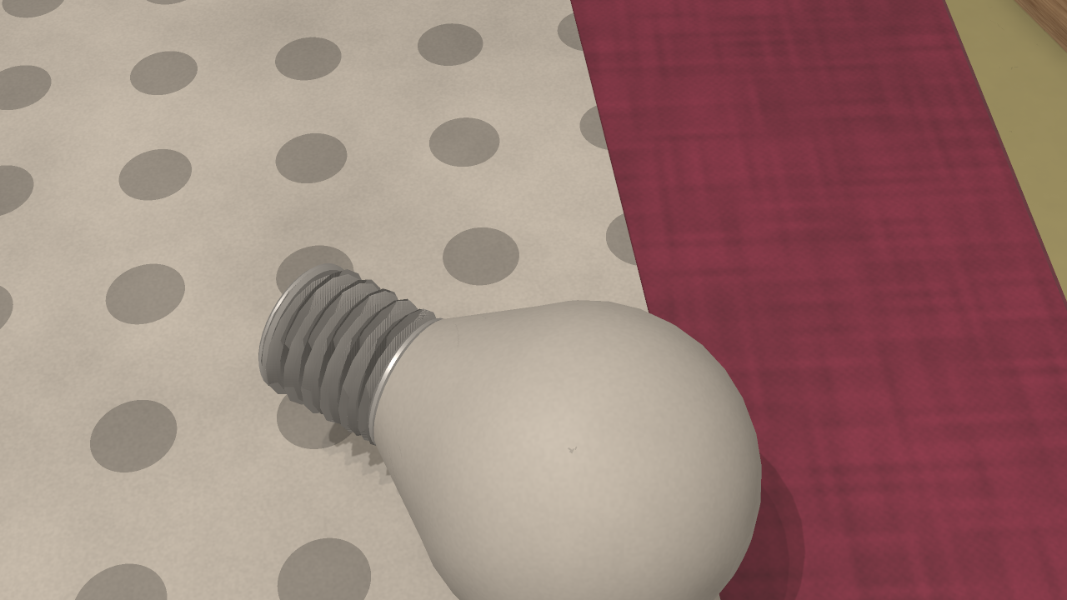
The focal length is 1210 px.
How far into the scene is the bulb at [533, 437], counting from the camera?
Around 0.173 m.
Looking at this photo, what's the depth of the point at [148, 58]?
0.310 m.
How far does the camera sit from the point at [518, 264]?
Close to 0.265 m.
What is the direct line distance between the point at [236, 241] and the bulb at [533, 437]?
Close to 0.122 m.
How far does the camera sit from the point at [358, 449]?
I'd estimate 0.236 m.
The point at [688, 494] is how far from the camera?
0.174 m.
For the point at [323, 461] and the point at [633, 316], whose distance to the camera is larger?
The farther one is the point at [323, 461].
